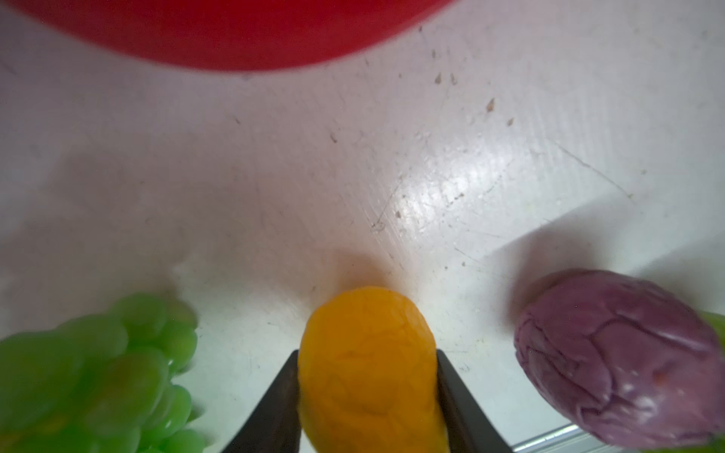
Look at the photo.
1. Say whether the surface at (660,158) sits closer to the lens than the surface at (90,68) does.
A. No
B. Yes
A.
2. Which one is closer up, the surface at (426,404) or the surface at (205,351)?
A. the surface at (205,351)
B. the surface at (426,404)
B.
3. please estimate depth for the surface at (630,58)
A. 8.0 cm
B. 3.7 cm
A.
